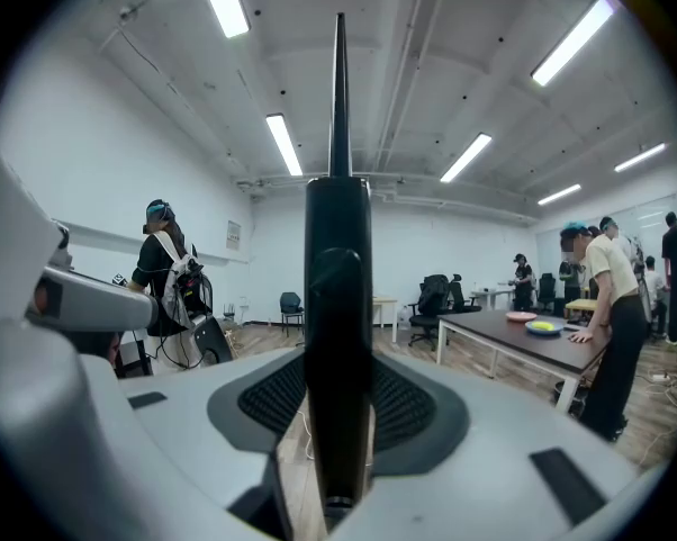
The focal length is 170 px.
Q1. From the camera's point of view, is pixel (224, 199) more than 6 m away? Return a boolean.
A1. false

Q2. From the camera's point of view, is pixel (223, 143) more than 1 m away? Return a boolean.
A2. true

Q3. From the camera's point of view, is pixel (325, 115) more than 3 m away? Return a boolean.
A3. false

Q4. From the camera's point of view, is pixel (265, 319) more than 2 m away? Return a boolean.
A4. true

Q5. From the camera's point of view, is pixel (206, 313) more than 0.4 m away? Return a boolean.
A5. true

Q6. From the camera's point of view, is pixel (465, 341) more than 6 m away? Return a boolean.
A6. false

